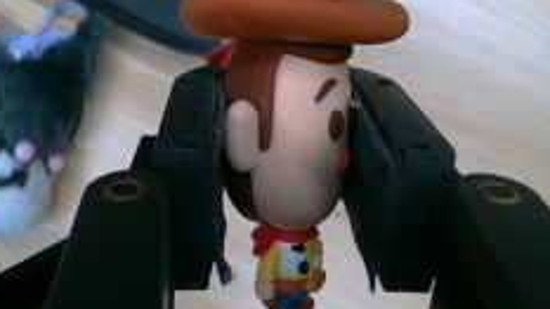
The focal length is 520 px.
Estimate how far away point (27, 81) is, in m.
0.28
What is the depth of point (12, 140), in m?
0.27
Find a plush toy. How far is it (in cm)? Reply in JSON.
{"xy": [20, 74], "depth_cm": 27.5}
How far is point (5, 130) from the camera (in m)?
0.27
